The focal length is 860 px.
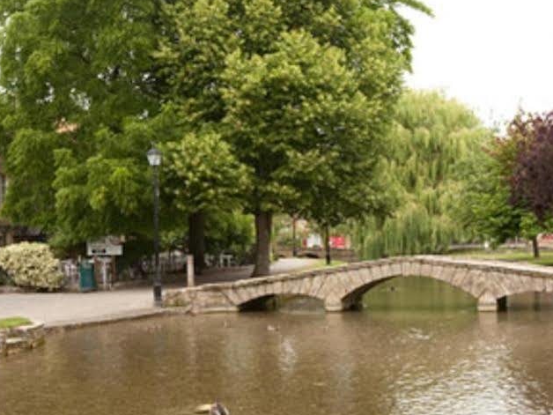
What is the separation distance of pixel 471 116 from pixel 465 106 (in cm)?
83

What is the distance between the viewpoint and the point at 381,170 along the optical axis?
122 ft

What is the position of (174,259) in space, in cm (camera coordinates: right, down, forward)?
(-530, 271, 4479)

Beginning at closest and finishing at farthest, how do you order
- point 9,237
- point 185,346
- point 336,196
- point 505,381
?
point 505,381 < point 185,346 < point 336,196 < point 9,237

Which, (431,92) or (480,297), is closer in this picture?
(480,297)

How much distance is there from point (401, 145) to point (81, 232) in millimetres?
18584

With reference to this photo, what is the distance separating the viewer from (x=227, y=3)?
3150cm

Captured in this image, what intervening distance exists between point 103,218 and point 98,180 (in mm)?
2522

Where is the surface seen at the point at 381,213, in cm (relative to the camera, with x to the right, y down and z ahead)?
(431, 25, 3517)

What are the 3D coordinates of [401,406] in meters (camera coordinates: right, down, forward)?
(1.96, 3.13, 13.47)

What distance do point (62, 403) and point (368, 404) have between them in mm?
5272

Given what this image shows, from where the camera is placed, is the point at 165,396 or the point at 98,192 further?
the point at 98,192

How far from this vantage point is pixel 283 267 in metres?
51.3

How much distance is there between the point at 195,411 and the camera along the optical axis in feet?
44.9

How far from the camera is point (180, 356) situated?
64.7 feet

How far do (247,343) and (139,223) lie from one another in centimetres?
1396

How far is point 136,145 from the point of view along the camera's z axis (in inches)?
1269

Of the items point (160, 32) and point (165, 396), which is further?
point (160, 32)

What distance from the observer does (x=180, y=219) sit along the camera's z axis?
119 ft

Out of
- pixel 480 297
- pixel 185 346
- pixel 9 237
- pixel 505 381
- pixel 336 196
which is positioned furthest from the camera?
pixel 9 237

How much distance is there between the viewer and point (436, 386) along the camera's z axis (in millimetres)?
14973

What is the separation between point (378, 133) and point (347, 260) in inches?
1037

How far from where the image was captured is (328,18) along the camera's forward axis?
32.4 m
